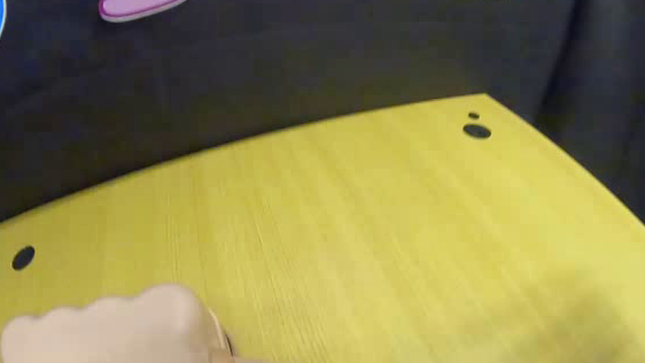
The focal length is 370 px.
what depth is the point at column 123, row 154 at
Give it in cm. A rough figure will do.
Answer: 49cm
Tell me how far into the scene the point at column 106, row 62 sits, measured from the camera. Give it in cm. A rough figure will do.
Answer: 38cm
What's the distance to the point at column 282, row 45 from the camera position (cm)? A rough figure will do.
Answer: 47cm
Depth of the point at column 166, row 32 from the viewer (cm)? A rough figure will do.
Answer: 39cm
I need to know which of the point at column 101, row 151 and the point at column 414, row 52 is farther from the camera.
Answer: the point at column 414, row 52
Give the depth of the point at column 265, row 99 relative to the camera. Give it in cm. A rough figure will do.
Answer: 53cm
